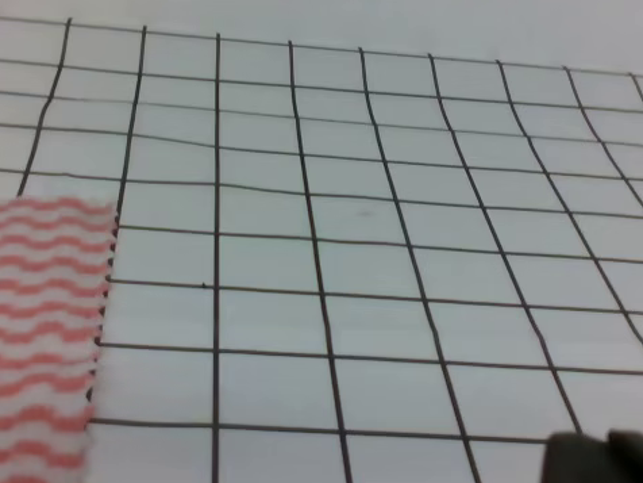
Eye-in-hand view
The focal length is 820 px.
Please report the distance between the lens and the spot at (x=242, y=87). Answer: 0.524 m, roughly.
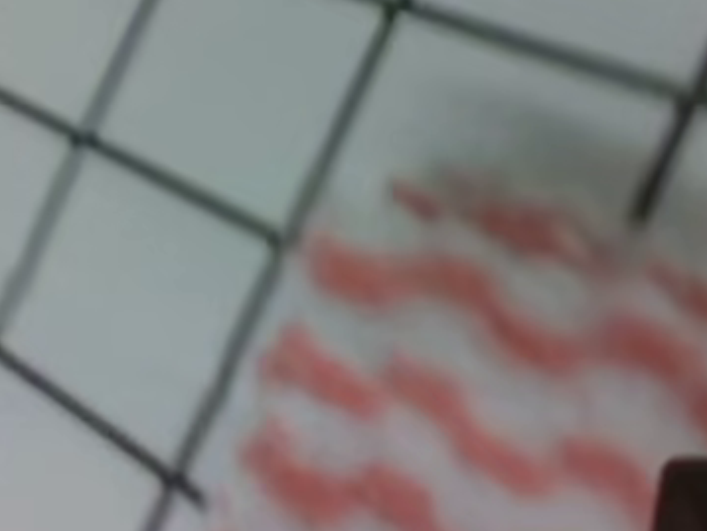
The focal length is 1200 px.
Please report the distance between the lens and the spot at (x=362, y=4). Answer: 0.193 m, roughly.
